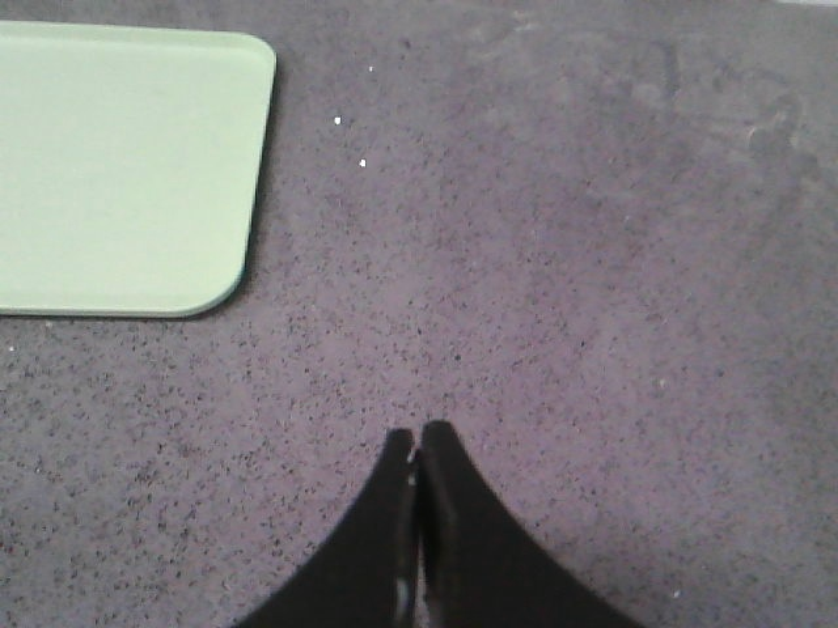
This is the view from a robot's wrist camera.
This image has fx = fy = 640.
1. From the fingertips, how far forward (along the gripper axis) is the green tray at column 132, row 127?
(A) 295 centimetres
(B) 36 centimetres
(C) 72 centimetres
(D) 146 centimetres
(B) 36 centimetres
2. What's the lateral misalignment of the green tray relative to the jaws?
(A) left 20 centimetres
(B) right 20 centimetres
(A) left 20 centimetres
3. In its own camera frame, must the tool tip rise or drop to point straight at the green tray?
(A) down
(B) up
(B) up
